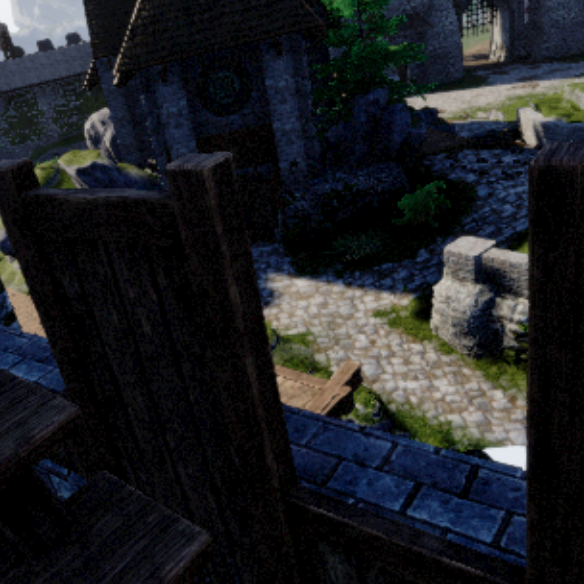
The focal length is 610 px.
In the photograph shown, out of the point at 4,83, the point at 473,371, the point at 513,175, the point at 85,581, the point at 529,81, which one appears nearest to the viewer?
the point at 85,581

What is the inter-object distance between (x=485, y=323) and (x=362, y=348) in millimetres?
3374

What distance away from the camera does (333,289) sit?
821 inches

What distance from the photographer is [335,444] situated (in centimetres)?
313

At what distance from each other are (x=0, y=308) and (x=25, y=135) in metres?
57.2

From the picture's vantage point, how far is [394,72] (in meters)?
67.3

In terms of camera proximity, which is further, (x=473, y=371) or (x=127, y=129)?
(x=127, y=129)

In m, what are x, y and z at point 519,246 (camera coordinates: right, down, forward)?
(6.50, -1.34, 19.18)

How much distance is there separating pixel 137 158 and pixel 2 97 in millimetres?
32373

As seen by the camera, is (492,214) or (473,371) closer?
(473,371)

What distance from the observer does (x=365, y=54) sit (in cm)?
2401

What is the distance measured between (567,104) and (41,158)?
42.6 meters

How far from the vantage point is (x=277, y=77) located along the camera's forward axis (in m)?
21.5

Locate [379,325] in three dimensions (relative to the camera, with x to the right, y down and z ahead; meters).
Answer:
(2.53, 1.01, 19.34)

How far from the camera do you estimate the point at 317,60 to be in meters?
33.0

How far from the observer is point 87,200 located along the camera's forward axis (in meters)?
1.98

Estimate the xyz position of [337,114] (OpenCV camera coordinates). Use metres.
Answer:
(1.60, -6.91, 24.34)

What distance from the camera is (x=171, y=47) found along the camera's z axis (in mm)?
20420

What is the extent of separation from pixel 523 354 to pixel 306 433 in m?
15.0

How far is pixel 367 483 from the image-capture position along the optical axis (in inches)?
113

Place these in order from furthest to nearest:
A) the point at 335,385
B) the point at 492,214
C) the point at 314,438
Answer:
the point at 492,214 > the point at 335,385 > the point at 314,438

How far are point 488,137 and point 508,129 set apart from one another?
804mm

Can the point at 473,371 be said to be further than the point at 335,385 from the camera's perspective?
Yes
